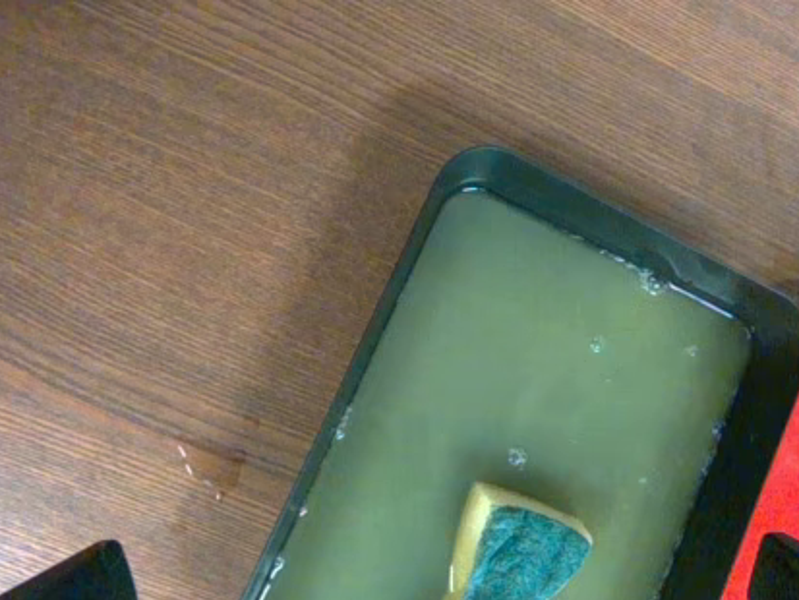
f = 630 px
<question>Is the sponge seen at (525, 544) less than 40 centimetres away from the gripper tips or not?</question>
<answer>yes</answer>
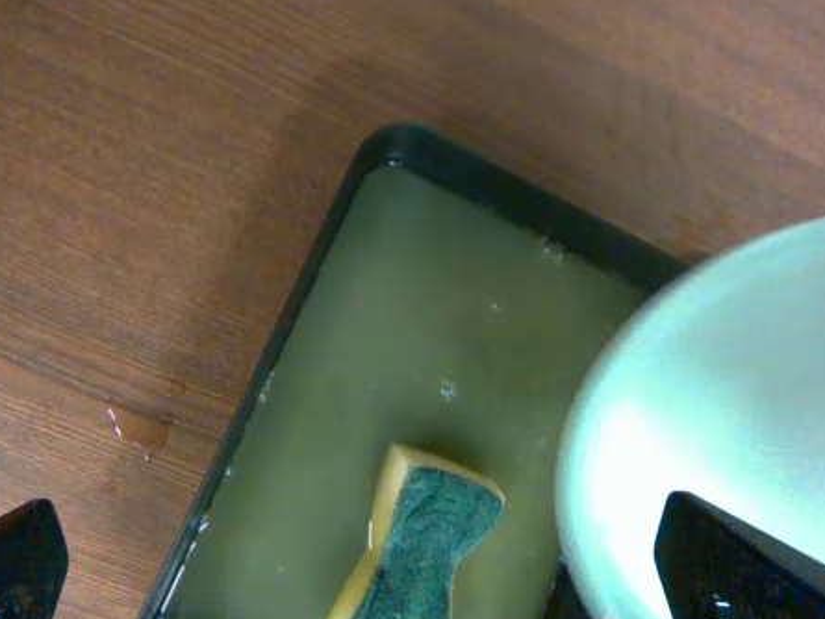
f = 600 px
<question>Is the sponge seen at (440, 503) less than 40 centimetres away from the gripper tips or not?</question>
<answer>yes</answer>
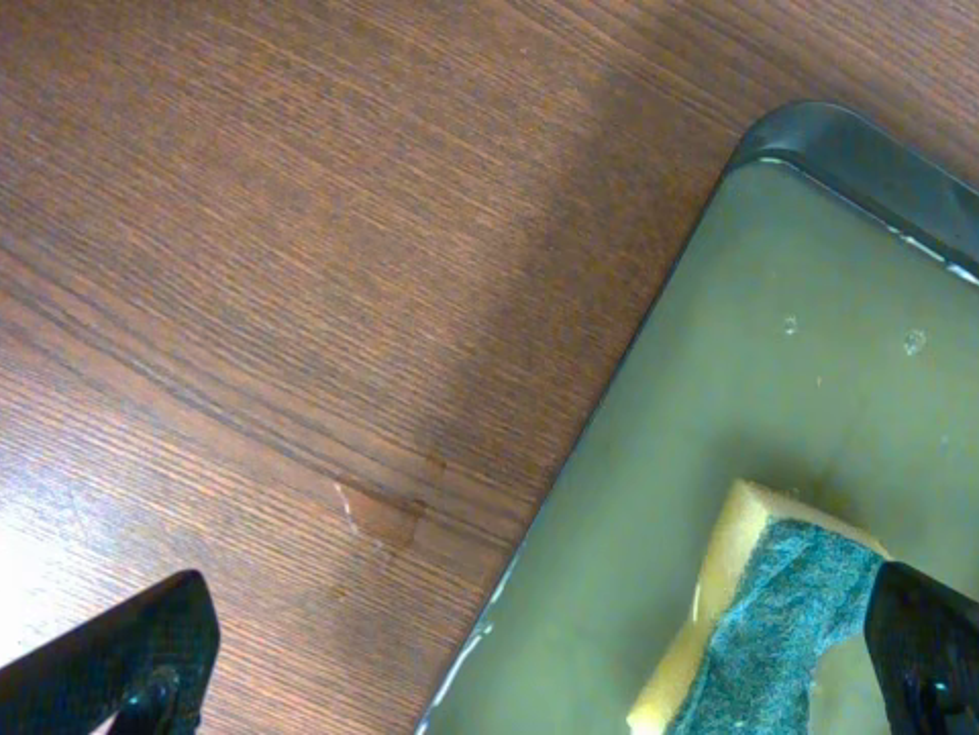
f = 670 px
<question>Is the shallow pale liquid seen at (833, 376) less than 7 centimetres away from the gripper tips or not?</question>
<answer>no</answer>
